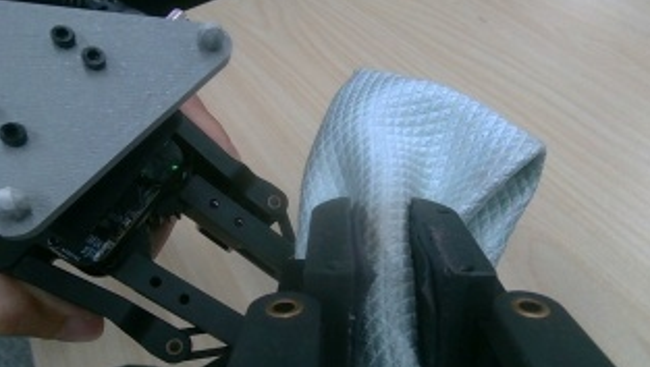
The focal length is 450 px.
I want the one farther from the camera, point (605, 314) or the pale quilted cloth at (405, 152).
point (605, 314)
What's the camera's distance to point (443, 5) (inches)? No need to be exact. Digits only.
16
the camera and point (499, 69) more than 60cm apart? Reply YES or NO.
NO.
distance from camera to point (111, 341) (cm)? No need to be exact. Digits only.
23
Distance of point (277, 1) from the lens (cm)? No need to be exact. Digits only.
44
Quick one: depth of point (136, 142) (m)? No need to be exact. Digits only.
0.10
